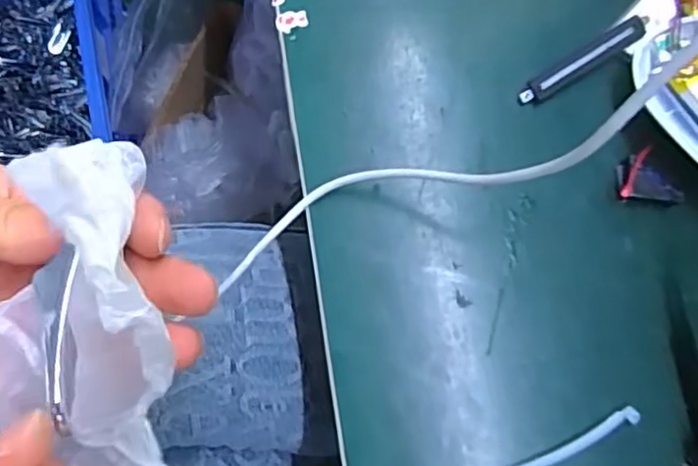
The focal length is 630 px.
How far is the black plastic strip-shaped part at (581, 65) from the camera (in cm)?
28.7
